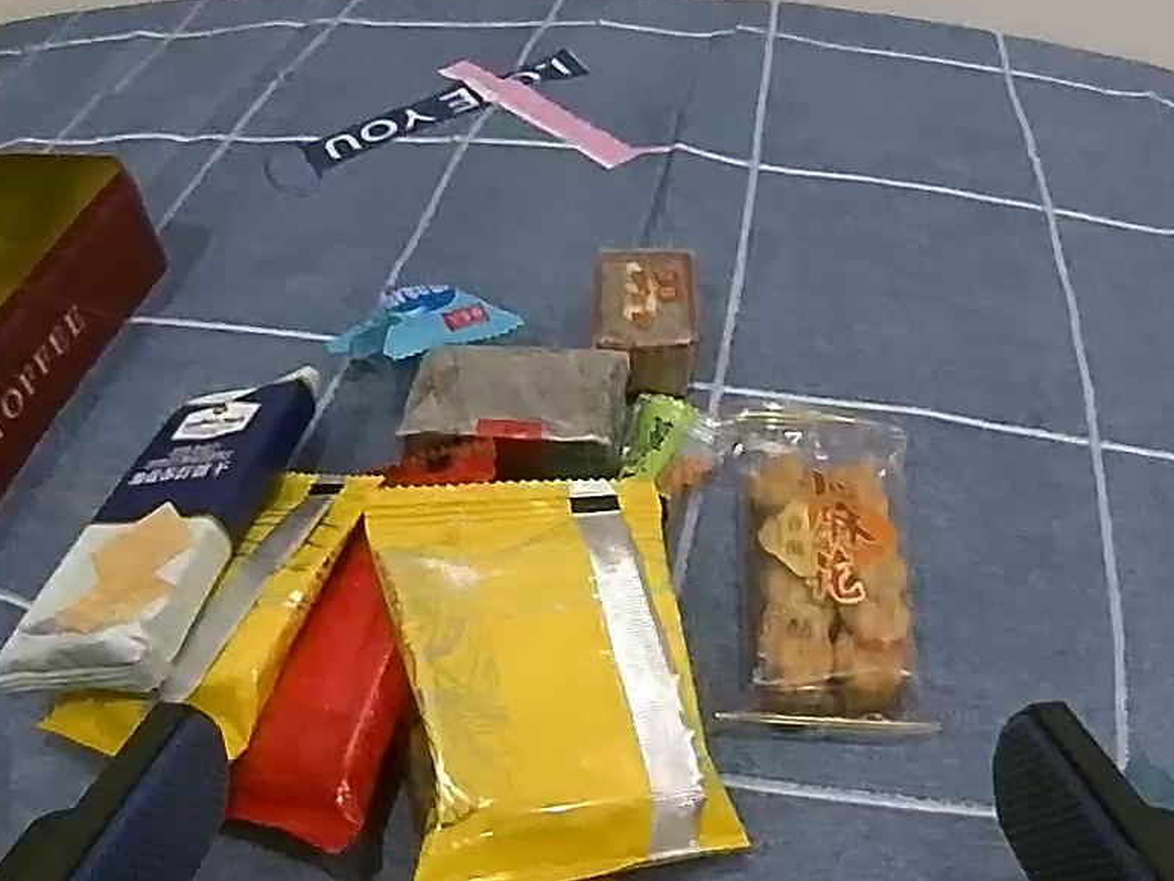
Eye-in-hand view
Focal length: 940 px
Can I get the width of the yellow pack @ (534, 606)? 58 millimetres
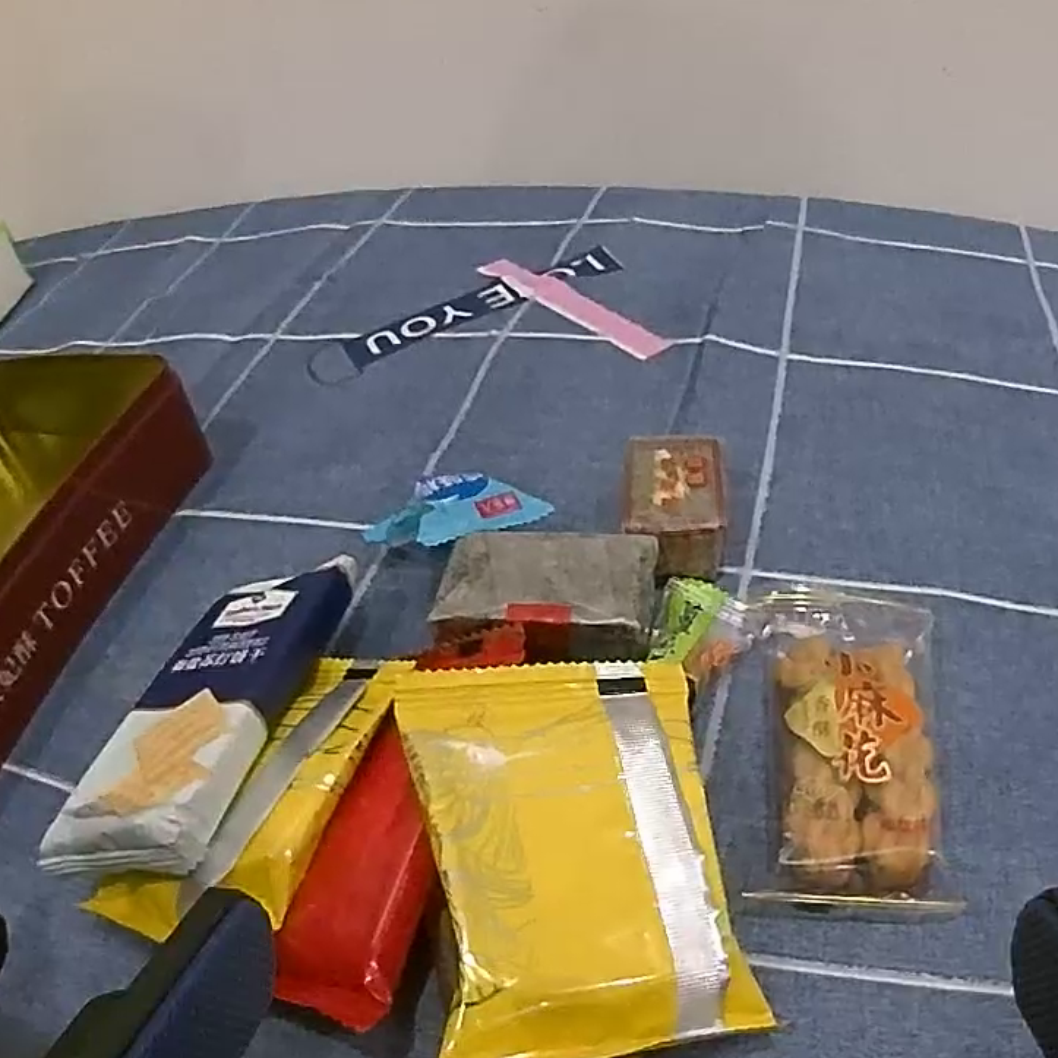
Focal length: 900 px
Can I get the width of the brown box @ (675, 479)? 32 millimetres
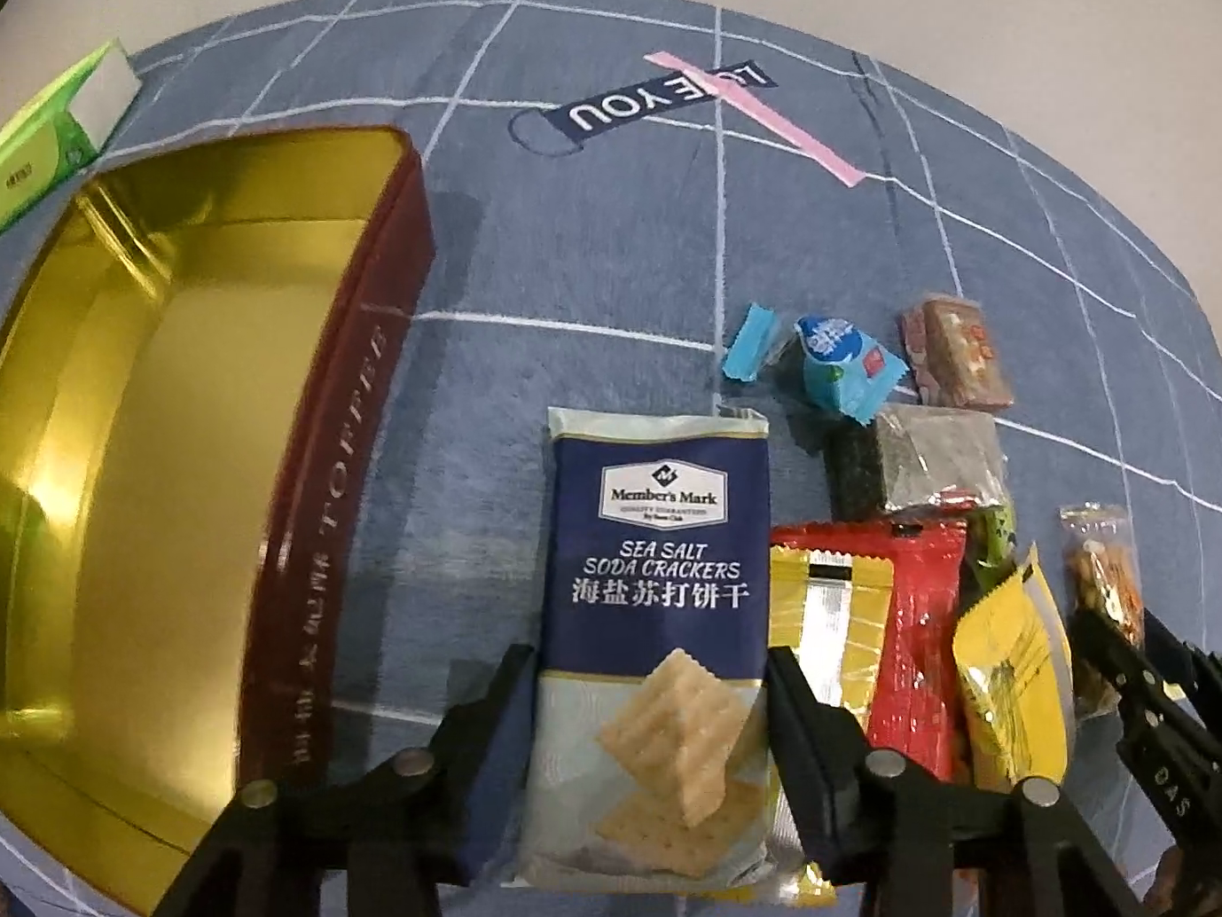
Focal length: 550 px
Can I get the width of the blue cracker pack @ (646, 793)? 48 millimetres
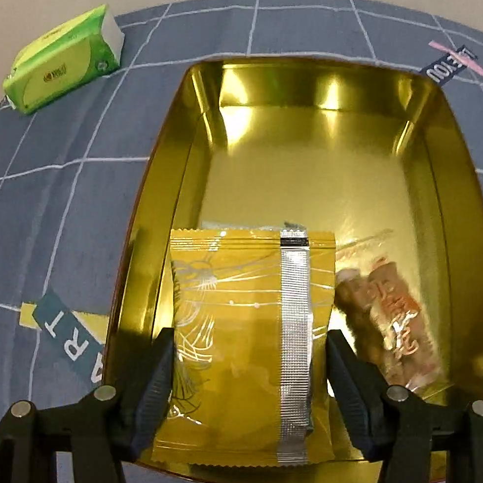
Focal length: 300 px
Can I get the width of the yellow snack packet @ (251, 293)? 54 millimetres
